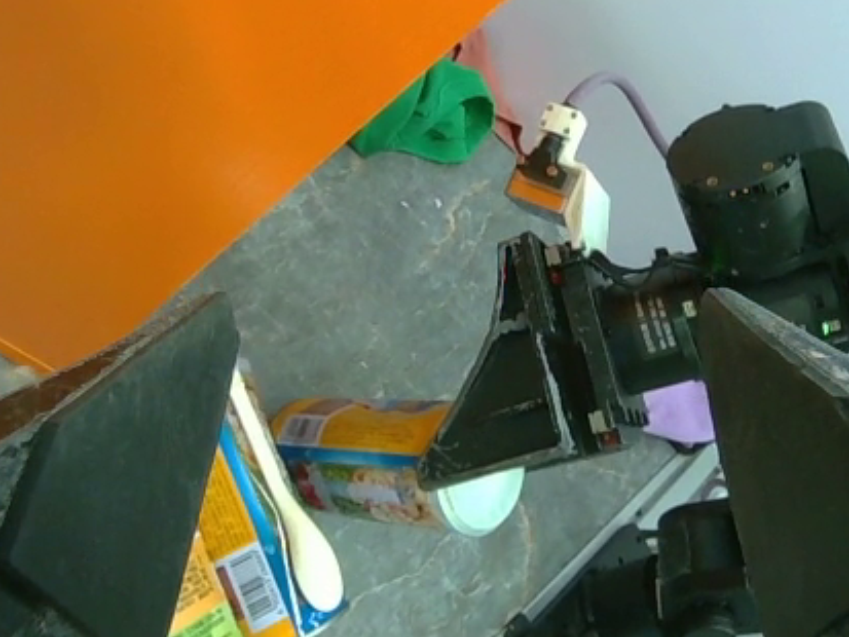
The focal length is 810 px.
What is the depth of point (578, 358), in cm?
36.5
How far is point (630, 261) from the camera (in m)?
0.917
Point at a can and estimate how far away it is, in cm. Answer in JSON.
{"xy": [350, 453], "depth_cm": 42.1}
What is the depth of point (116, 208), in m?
0.328
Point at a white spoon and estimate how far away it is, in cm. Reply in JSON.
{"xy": [319, 576], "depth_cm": 37.9}
